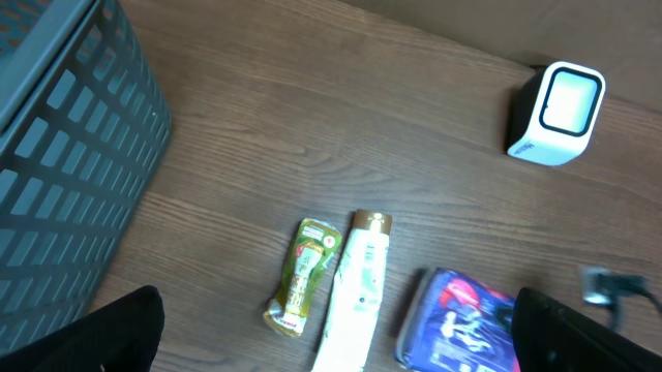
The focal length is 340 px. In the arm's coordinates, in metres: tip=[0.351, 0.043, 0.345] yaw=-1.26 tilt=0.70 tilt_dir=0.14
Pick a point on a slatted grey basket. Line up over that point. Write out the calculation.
Slatted grey basket: pixel (62, 134)
Going straight down, the gripper lands at: (294, 277)
Offset right in the image ≈ -0.172 m
Offset up in the image ≈ 0.100 m
Image right, in the arm's axes = (cos(yaw), sin(yaw)) = (cos(-1.26), sin(-1.26)) = (0.306, -0.952)
Image up, in the arm's axes = (-sin(yaw), cos(yaw)) = (0.952, 0.306)
Move = offset right × image right + offset up × image up = -0.172 × (0.306, -0.952) + 0.100 × (0.952, 0.306) = (0.043, 0.194) m
New position = tip + move = (0.351, 0.043) + (0.043, 0.194) = (0.394, 0.237) m
Distance to move = √(0.043² + 0.194²) = 0.199 m
Lined up before moving (within 0.02 m)? 0.199 ≥ 0.02, so no
